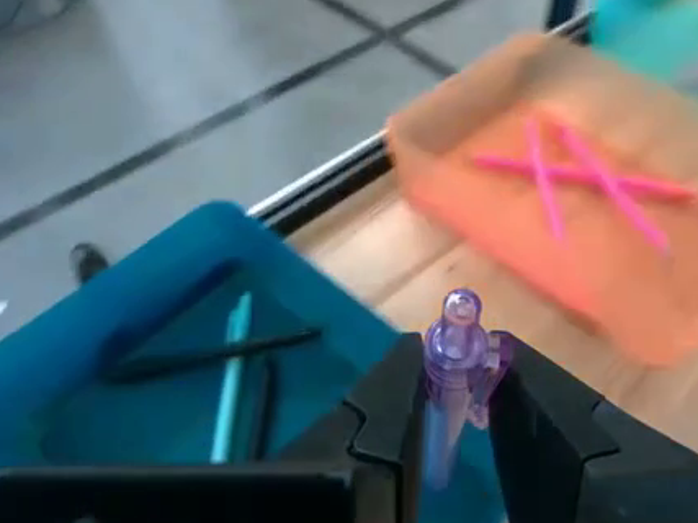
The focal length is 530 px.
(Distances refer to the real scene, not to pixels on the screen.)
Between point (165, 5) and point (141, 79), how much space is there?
60.9 cm

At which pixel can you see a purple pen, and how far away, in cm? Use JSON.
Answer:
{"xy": [448, 376], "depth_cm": 9.3}

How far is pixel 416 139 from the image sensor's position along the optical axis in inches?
16.36

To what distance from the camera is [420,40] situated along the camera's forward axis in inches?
88.50

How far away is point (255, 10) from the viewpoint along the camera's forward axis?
253.8 cm

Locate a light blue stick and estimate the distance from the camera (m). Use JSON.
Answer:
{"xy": [228, 397], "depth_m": 0.332}

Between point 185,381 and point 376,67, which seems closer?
point 185,381

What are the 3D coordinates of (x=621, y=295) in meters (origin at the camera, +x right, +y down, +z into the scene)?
(0.188, 0.023, 0.344)

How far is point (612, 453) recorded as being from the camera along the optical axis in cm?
5.7

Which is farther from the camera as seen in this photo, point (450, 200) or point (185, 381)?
point (450, 200)

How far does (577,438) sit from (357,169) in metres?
0.384

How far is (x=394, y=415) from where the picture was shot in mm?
70

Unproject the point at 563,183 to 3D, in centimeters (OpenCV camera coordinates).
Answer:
(17.4, -6.3, 41.4)

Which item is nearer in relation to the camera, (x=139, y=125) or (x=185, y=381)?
(x=185, y=381)

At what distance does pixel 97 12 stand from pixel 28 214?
133.9cm

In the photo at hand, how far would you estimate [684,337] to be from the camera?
31.3 cm

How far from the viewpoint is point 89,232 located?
176.3 centimetres

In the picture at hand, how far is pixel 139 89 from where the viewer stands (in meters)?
2.229

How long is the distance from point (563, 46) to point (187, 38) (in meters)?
2.338
